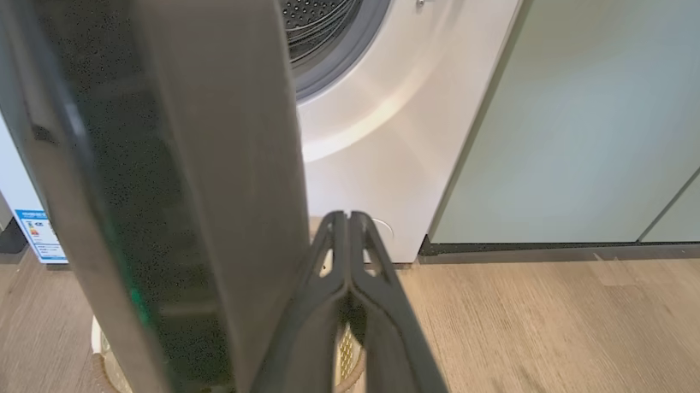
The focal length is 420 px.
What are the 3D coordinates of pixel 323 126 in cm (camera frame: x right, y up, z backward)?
(-3.4, 8.7, -51.6)

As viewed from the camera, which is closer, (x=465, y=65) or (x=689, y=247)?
(x=465, y=65)

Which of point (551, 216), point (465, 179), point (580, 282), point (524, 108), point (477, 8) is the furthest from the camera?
point (580, 282)

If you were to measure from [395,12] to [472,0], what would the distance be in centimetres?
7.7

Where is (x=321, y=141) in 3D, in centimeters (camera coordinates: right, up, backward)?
(-3.7, 7.0, -53.0)

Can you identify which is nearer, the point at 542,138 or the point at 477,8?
the point at 477,8

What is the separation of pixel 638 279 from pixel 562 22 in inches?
24.91

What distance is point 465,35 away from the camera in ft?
1.410

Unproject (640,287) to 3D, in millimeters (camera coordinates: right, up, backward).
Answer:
(561, -177, -817)

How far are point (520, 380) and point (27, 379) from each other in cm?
68.0

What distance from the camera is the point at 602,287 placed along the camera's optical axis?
2.639 feet

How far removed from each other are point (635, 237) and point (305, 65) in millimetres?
688

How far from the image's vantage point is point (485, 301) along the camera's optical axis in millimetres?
736

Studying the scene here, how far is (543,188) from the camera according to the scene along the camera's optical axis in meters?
0.630

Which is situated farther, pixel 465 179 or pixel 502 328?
pixel 502 328

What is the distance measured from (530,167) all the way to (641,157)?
17.8 centimetres

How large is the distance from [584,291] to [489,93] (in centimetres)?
49.8

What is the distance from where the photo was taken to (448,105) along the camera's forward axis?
1.624 ft

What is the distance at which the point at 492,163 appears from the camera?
1.887ft

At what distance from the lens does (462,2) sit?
0.405m

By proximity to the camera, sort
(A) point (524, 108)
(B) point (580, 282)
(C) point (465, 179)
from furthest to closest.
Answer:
1. (B) point (580, 282)
2. (C) point (465, 179)
3. (A) point (524, 108)

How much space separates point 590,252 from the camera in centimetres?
86.4

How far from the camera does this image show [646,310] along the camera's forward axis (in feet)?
2.549
